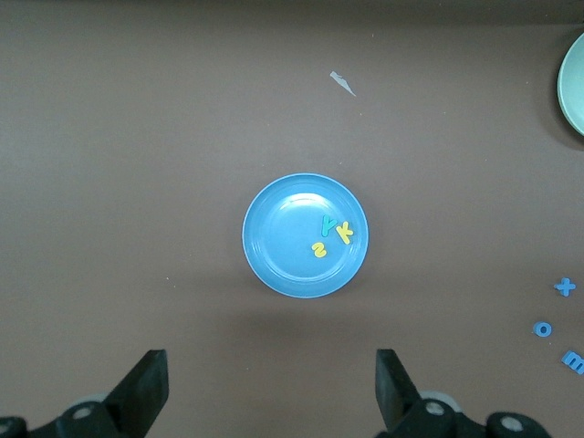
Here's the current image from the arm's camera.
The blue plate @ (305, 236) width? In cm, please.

approx. 19.6 centimeters

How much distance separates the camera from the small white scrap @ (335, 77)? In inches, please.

approx. 22.4 inches

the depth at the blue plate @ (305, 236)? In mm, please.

approx. 574 millimeters

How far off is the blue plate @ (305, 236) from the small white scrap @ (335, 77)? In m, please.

approx. 0.262 meters

